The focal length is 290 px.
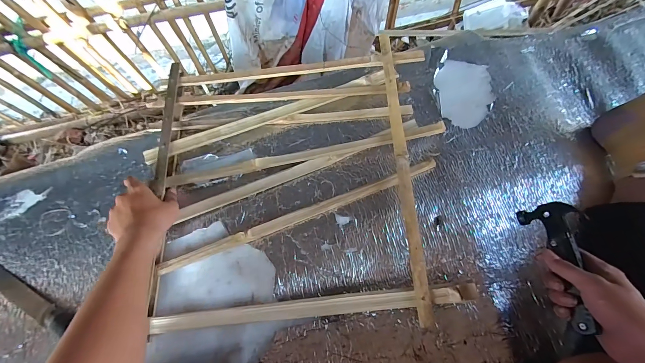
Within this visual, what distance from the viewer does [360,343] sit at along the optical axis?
0.43 m

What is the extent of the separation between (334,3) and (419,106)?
1.893ft

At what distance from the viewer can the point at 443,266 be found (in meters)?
0.45

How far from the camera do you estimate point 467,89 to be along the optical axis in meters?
0.56

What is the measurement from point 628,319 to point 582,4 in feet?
5.17

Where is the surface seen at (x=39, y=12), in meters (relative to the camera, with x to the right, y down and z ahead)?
(-0.965, -0.574, 0.996)

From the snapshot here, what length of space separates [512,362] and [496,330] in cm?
4.1

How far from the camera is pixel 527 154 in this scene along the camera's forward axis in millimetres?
500

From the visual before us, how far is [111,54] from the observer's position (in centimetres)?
120.8

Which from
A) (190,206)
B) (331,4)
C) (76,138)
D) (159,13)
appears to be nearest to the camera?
(190,206)

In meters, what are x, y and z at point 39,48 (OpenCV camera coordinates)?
(-1.069, -0.500, 1.105)

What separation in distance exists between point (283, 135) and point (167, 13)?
0.84 m

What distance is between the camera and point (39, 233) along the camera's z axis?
1.651ft

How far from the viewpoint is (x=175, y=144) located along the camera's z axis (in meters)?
0.53

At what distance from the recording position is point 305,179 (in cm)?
51.1

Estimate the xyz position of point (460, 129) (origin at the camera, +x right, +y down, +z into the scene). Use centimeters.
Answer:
(25.0, -9.4, 52.9)

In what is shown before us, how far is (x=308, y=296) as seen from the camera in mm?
442

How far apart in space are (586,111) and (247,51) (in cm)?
99.0

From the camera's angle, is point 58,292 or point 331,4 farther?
point 331,4

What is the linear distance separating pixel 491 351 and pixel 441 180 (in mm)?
257

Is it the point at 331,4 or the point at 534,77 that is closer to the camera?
the point at 534,77

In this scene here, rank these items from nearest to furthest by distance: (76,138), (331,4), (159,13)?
(331,4) → (159,13) → (76,138)
